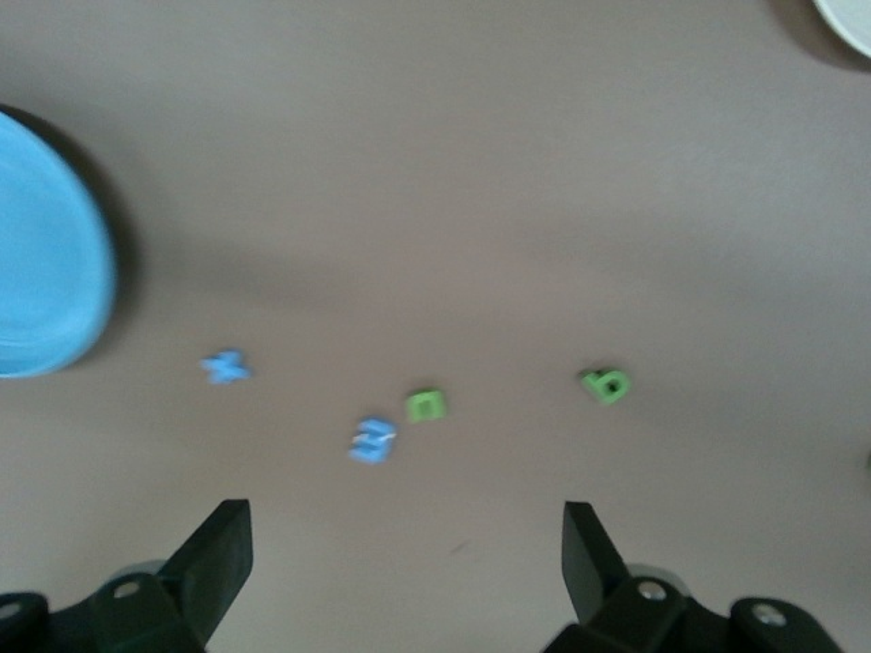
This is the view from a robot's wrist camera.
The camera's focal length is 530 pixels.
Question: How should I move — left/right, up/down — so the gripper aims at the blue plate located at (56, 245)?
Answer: left: 26 cm; up: 11 cm

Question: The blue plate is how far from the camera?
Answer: 37 cm

